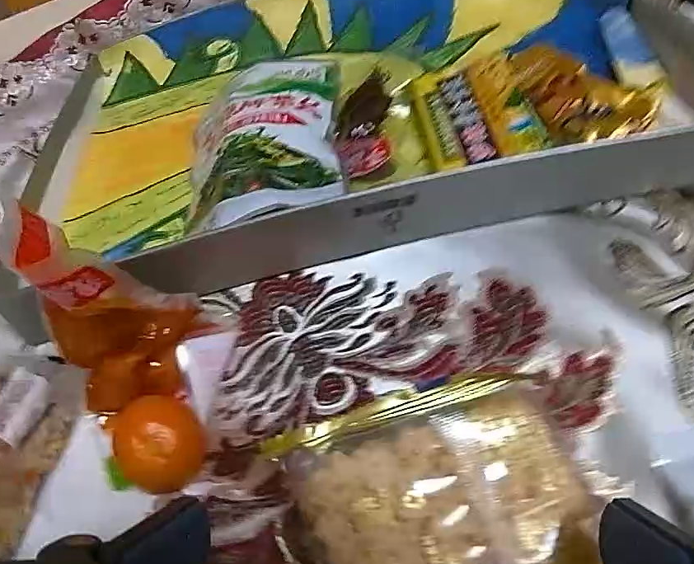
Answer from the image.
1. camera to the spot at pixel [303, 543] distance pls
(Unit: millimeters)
It's 163 millimeters away.
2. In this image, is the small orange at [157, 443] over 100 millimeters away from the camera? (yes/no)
Yes
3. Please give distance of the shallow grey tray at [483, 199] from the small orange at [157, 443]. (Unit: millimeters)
I'd say 152 millimeters.
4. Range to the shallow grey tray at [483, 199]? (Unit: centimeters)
The camera is 23.7 centimeters from the shallow grey tray at [483, 199].
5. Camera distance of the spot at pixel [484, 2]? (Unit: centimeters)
38.5 centimeters.
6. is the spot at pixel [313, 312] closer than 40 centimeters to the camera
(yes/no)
Yes
